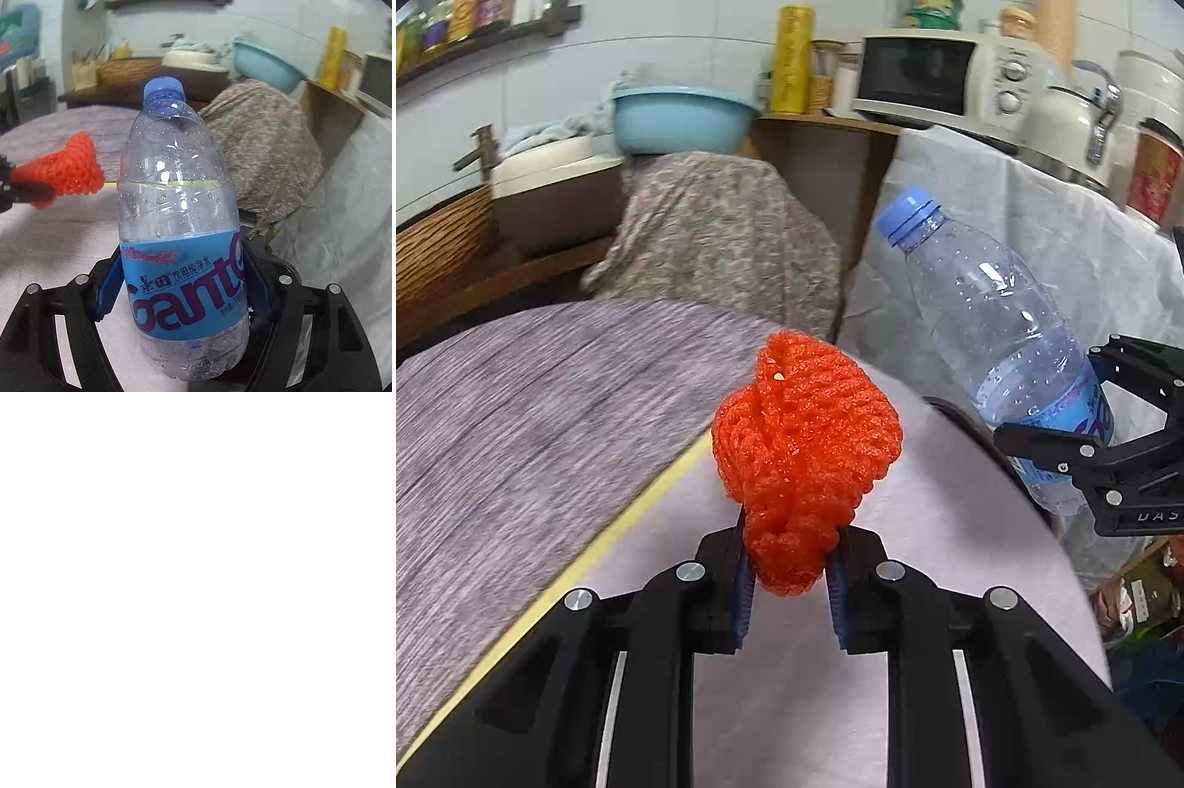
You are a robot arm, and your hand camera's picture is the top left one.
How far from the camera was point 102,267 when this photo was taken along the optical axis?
82 millimetres

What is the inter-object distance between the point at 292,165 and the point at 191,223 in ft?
2.41

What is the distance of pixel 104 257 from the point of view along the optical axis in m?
0.18

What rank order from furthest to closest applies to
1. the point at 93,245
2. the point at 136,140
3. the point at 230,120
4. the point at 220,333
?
the point at 230,120 → the point at 93,245 → the point at 136,140 → the point at 220,333

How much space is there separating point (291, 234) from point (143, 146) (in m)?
0.71

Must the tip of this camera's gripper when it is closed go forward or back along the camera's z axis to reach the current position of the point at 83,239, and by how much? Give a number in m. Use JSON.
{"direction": "forward", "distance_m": 0.062}

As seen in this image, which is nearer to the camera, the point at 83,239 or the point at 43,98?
the point at 83,239

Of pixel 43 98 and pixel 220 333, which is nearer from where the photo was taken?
pixel 220 333

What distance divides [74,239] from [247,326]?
208 mm

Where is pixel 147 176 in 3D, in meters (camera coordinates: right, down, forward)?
(-0.024, -0.009, 0.089)

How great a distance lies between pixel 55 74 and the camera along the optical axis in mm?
619

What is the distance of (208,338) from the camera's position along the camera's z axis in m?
0.07

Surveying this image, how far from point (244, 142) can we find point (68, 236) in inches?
25.20

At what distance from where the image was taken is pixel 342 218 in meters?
0.37

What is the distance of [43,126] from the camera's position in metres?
0.38

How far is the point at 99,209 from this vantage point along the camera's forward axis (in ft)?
0.74

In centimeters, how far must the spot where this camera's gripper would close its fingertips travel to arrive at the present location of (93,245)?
12.9

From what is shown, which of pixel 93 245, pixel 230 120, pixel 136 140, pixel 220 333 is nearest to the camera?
pixel 220 333

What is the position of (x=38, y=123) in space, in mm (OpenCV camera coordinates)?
(-492, -230, 394)

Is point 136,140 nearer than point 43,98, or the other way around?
point 136,140

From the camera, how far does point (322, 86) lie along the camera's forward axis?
591mm

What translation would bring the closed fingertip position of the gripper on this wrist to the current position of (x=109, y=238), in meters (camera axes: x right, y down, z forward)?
(-0.094, 0.015, 0.070)

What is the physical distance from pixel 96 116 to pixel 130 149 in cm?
45.0

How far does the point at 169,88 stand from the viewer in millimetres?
116

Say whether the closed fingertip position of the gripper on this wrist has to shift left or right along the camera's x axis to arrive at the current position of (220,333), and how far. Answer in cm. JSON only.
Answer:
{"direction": "right", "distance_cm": 2.1}

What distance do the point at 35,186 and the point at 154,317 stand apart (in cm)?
13.4

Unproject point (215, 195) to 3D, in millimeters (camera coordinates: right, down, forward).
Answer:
(10, 0, 91)
